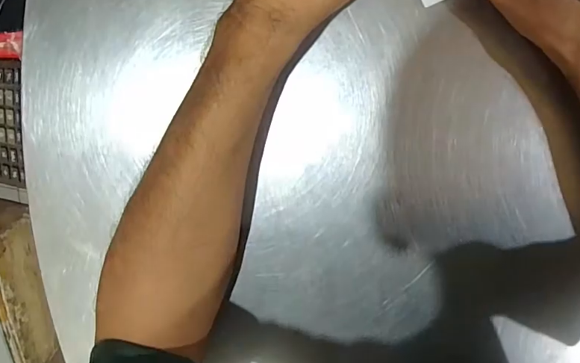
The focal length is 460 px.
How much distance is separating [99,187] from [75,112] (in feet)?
0.188

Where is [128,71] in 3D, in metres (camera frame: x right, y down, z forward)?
(-0.119, -0.074, 0.309)

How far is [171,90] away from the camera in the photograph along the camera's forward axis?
0.310m

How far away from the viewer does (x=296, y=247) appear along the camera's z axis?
0.333 meters

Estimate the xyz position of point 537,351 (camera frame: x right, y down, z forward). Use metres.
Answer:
(0.207, 0.157, 0.345)

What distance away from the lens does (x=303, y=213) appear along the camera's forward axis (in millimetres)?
327

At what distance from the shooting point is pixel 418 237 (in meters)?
0.326

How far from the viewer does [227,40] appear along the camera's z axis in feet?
0.806

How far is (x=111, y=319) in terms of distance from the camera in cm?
28.2

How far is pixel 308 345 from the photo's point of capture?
36.0cm

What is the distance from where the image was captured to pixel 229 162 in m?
0.270

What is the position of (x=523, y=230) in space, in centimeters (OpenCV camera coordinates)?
(17.5, 4.0, 31.7)

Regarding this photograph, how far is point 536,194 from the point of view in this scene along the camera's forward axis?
30.8 centimetres
